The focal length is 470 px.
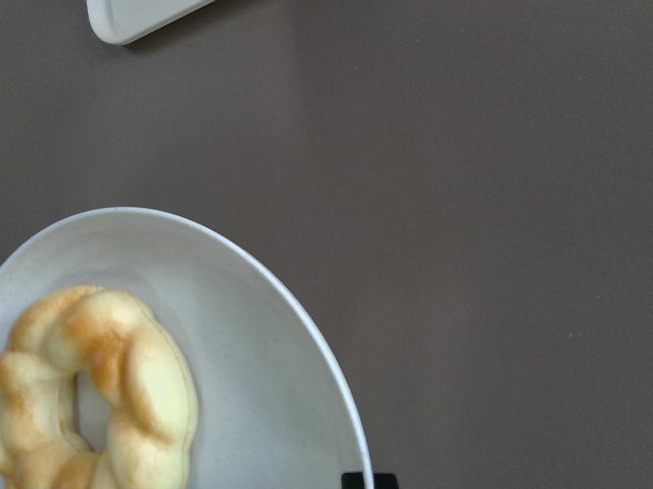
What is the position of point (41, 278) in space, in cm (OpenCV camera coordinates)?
(-10.8, 1.3, 17.7)

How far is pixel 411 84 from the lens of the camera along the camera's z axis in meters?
0.290

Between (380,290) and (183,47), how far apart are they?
0.787ft

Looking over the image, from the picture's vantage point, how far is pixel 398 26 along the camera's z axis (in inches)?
11.52

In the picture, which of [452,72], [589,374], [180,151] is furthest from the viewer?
[180,151]

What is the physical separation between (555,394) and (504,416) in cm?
3.1

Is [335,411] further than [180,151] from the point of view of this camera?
No

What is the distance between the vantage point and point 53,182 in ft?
1.412

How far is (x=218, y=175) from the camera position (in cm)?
35.2

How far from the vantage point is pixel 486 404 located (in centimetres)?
27.8

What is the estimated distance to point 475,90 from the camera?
0.275 meters

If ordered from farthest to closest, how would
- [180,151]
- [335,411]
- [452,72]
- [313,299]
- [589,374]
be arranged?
[180,151], [313,299], [452,72], [589,374], [335,411]

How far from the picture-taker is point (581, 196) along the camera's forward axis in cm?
25.4

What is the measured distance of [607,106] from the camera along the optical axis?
24.8cm

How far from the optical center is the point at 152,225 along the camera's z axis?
0.552 feet

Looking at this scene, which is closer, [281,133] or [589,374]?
[589,374]

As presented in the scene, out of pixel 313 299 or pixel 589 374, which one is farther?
pixel 313 299

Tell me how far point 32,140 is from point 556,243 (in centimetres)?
45.3

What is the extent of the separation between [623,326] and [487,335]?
0.228ft

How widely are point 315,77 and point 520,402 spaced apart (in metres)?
0.240

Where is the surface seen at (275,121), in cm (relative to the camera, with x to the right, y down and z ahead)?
(-3.6, -8.5, 33.1)

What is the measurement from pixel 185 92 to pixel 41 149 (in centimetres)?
17.4

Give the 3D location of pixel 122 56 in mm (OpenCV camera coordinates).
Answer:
(-170, -155, 390)
